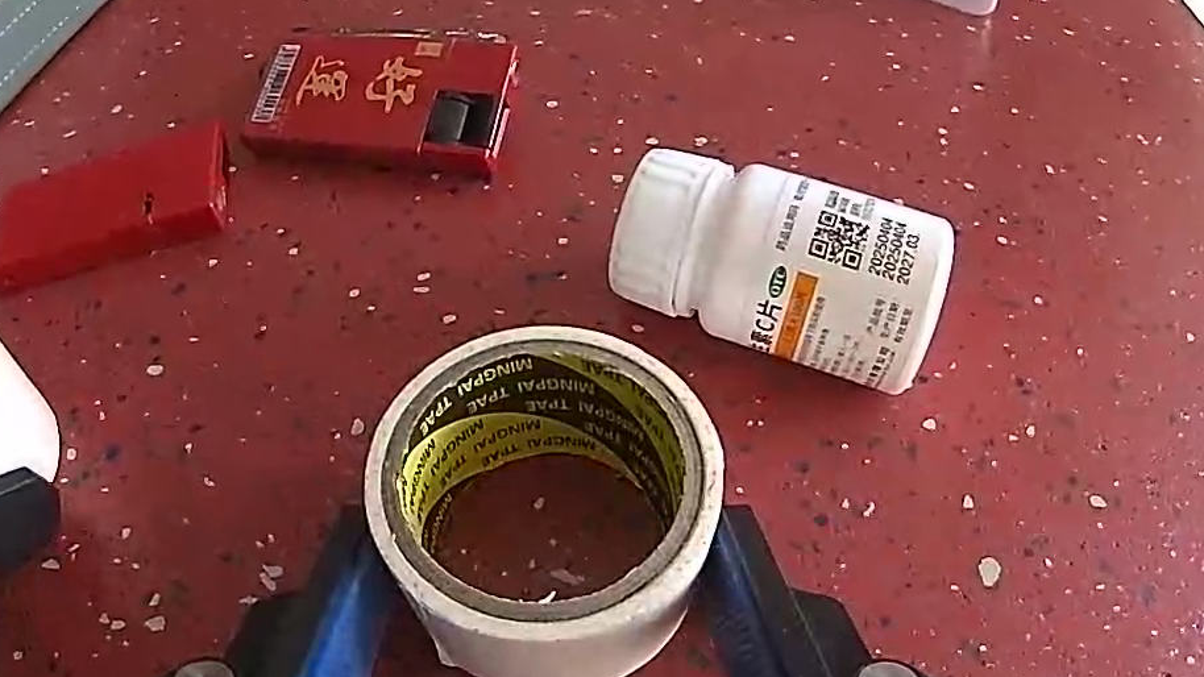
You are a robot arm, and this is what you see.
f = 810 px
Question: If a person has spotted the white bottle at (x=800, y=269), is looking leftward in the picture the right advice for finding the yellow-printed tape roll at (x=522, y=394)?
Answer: yes

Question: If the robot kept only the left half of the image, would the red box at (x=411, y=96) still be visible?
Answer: yes

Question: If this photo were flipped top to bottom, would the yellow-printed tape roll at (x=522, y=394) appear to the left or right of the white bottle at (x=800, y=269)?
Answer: left

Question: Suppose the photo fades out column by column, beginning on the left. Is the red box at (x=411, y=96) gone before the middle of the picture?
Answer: yes

